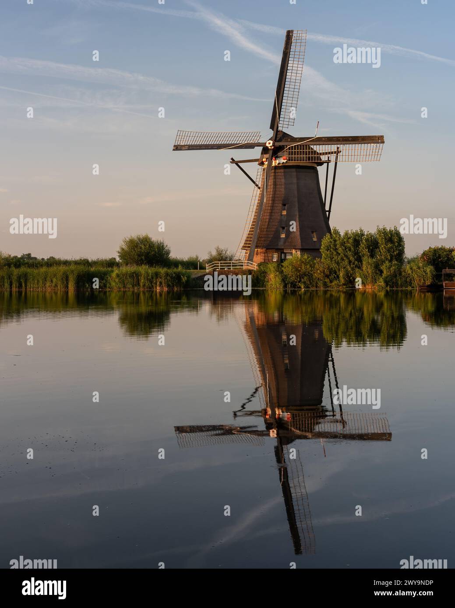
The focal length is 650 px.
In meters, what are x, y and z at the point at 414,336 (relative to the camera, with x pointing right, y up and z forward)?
(5.10, -0.88, 17.73)

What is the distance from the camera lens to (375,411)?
8609 millimetres

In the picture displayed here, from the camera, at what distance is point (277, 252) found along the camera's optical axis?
4828 centimetres

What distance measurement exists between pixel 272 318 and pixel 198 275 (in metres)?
29.1

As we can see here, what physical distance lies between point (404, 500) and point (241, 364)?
7647 mm

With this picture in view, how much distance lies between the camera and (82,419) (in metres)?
8.44

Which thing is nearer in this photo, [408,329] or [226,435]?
[226,435]

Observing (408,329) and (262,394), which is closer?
(262,394)

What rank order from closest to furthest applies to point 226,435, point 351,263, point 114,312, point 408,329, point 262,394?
point 226,435
point 262,394
point 408,329
point 114,312
point 351,263

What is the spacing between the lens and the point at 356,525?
4.88m

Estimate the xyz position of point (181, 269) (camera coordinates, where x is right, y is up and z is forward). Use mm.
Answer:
(-3599, 2751, 51438)

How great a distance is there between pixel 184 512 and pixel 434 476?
7.78 ft

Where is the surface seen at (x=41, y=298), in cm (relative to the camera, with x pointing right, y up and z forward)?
(-1140, 31, 3988)

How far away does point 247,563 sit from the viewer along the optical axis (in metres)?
4.39

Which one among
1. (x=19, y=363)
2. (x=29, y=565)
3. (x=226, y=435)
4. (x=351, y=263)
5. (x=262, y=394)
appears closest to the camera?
(x=29, y=565)

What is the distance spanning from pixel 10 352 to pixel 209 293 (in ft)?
109

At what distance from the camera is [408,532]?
15.6 ft

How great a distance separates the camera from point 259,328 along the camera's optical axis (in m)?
19.8

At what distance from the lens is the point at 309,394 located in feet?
31.9

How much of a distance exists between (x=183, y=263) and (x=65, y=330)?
149 feet

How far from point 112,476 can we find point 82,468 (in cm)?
43

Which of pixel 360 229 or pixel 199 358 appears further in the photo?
pixel 360 229

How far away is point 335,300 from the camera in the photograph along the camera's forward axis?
34.1 metres
